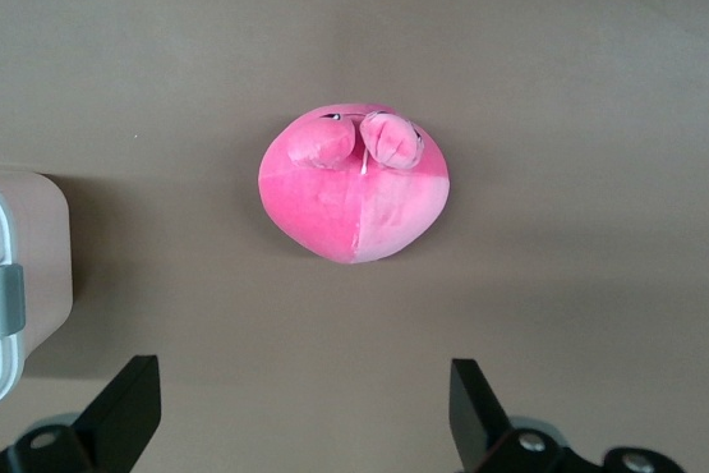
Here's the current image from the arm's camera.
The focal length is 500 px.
Side offset from my fingertips to the plush? Reply in plain English.
Around 0.9 inches to the right.

Side of the box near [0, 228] with respect to the end effector: left or right? Reply in plain English.
Easy: left.

Project the fingertip-to-box vector onto the approach axis: how long is it? Reply in plain English.
Still 10.8 inches.

What advance is still needed to bring the fingertips level with the plush? Reply in plain English.
10.6 inches along the approach axis.

To point directly at the plush, which way does the arm need to shift in the wrist camera view, upward or downward? Reply in plain English.
Up.

